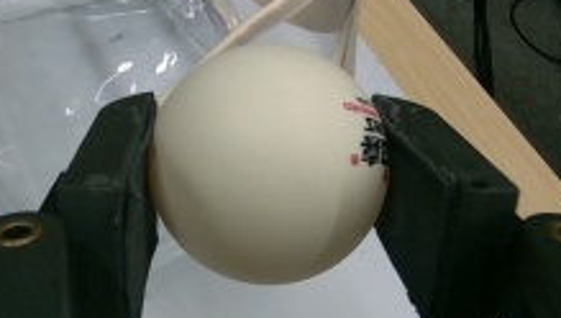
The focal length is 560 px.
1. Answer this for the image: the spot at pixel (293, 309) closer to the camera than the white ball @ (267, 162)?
No.
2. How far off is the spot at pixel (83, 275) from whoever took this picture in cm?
Approx. 7.3 centimeters.
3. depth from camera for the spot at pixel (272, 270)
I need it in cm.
Approx. 8.8 centimeters.
